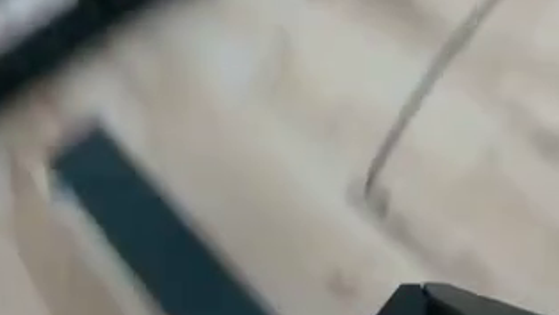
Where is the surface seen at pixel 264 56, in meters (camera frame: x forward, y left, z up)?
(0.555, 0.012, 0.094)

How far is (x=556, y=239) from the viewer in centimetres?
36.7

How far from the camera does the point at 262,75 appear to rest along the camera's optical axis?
1.775 ft

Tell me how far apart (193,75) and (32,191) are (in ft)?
0.569

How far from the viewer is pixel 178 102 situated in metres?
0.550

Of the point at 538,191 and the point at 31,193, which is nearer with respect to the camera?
the point at 538,191

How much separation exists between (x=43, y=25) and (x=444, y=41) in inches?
16.47

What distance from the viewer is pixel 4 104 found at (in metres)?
0.617

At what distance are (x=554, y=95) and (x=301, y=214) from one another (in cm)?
22.2

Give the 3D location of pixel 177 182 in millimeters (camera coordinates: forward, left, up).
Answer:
(492, 82, -22)

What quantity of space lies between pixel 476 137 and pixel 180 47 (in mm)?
309

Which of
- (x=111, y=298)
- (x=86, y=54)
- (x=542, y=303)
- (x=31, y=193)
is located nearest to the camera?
(x=542, y=303)

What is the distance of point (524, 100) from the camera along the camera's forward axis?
1.452 ft

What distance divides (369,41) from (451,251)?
22.5cm

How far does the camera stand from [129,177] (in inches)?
17.43

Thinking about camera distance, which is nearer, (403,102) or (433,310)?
(433,310)

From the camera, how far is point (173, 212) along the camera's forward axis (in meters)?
0.412

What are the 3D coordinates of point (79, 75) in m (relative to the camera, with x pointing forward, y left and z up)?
(0.612, 0.194, 0.079)

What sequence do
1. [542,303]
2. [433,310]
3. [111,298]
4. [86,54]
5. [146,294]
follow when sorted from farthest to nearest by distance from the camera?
[86,54] > [111,298] > [146,294] > [542,303] > [433,310]

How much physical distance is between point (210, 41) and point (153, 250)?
25.9 cm

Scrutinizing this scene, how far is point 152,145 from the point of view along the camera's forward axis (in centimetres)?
52.7

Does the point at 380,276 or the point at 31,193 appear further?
the point at 31,193

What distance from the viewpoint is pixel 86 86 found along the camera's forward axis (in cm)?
60.0
